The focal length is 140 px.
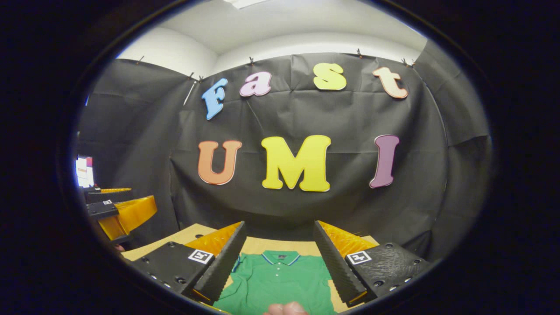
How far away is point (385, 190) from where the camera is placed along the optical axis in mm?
578

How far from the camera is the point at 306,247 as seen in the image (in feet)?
1.977

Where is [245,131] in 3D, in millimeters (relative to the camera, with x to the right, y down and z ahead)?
(-205, -191, 772)

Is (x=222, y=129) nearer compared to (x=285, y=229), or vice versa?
(x=285, y=229)

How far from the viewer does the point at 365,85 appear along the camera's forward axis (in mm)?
569

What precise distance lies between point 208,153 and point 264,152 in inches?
14.59

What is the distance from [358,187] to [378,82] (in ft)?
2.283

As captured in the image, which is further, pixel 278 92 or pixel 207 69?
pixel 207 69

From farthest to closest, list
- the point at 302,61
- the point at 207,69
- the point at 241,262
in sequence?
the point at 207,69, the point at 302,61, the point at 241,262

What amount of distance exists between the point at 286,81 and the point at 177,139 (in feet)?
2.900

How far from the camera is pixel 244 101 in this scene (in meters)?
0.773

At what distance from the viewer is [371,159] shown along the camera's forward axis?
585 millimetres

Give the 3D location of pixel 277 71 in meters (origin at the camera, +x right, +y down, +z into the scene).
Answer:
(-0.026, -0.635, 0.711)

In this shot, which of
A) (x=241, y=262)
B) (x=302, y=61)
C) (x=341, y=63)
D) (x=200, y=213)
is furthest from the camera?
(x=200, y=213)

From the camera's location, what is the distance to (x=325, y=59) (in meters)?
0.616

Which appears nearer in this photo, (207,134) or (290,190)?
(290,190)

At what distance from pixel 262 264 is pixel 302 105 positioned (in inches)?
35.00

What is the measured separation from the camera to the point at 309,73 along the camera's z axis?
653mm

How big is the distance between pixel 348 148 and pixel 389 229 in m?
0.601

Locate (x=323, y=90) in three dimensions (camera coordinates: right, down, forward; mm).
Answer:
(226, -435, 644)

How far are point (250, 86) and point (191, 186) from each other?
0.841 m

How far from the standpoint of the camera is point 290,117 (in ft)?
2.288

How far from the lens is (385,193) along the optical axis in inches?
22.81
